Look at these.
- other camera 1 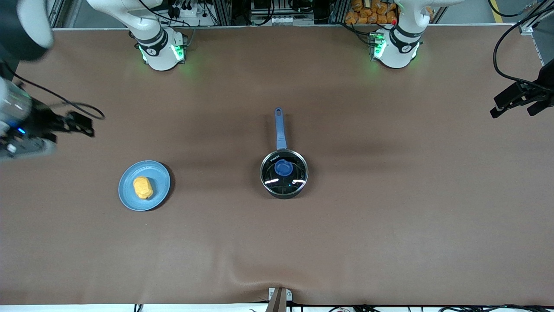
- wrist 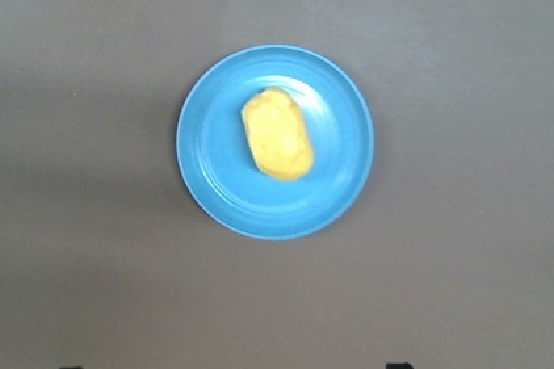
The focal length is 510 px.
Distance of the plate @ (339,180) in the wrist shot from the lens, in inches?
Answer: The z-distance from the camera to the plate @ (339,180) in the wrist shot is 20.8 in.
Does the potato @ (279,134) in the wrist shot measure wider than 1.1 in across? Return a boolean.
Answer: true
